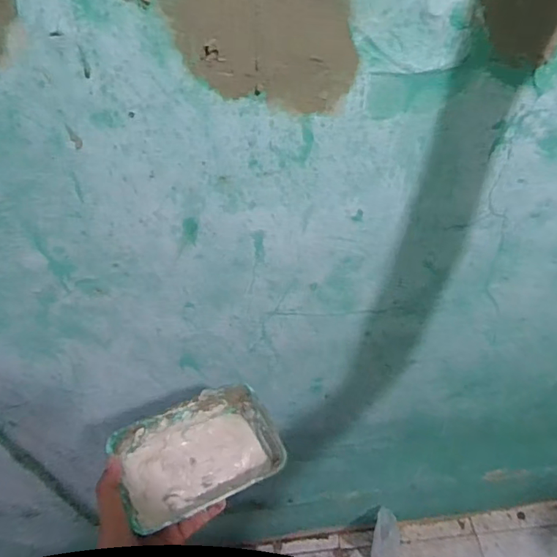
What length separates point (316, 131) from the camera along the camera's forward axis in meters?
0.434

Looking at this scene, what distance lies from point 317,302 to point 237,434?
0.625 ft

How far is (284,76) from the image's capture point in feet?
1.285

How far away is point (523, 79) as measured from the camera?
16.47 inches

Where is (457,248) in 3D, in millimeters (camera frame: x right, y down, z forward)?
(213, -35, 581)

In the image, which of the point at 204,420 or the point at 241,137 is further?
the point at 204,420

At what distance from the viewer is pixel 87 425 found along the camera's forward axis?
822 mm

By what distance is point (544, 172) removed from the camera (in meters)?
0.502

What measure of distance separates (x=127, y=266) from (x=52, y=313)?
0.128 m

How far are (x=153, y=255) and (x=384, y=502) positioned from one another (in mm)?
1046

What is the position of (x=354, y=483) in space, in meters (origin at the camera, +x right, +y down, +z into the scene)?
(0.190, 0.511, 1.217)

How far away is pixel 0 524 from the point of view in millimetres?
1064

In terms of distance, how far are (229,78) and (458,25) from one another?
0.182m

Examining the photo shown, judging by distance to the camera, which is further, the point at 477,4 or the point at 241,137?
the point at 241,137

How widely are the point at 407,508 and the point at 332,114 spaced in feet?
4.526

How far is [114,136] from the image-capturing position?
41.3 centimetres

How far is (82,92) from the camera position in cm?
38.1

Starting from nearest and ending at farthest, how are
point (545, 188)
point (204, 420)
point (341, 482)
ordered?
point (545, 188)
point (204, 420)
point (341, 482)

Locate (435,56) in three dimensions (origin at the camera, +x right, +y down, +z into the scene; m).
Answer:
(0.126, -0.178, 0.392)

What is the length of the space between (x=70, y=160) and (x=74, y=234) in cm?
9.3

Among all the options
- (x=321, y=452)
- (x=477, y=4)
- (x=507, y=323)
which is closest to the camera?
(x=477, y=4)

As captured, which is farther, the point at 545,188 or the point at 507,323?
the point at 507,323

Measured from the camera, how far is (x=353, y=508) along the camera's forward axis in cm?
131.7
